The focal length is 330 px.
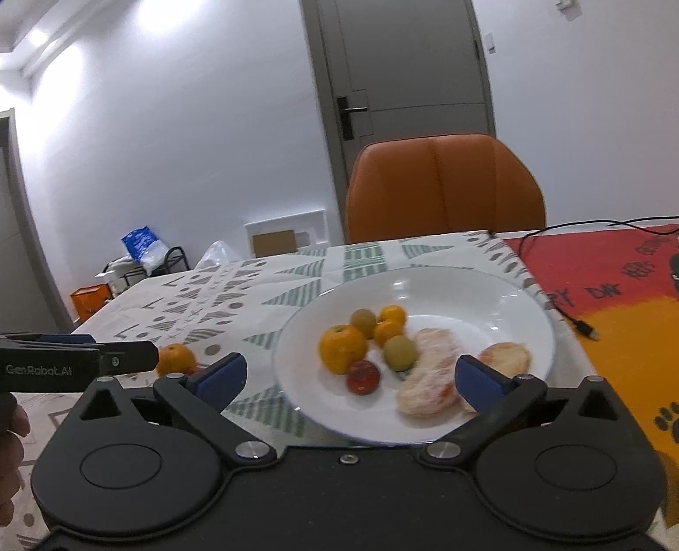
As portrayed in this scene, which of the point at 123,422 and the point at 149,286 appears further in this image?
the point at 149,286

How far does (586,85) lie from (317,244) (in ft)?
4.858

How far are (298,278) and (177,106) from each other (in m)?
1.731

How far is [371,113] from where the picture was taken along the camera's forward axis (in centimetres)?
149.7

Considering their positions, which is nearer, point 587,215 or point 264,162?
point 587,215

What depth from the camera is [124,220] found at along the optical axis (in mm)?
1850

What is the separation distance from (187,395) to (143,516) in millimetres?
44

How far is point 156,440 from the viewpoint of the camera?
5.3 cm

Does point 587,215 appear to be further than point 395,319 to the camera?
Yes

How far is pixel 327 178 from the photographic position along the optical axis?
1656 mm

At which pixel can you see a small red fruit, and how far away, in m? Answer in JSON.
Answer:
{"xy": [363, 377], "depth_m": 0.217}

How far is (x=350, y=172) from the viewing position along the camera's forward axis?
1635 millimetres

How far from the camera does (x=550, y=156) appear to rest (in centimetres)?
99.1

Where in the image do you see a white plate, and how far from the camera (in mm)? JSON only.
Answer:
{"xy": [493, 296], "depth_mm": 260}

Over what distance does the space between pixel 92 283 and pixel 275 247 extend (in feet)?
5.546

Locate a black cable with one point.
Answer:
(585,327)

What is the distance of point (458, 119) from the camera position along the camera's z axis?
1.457m

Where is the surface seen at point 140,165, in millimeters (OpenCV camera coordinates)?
(-1262, -691, 1697)

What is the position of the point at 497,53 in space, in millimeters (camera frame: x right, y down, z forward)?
(733, -1053, 1140)

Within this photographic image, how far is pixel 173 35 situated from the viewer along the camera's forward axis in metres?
1.346
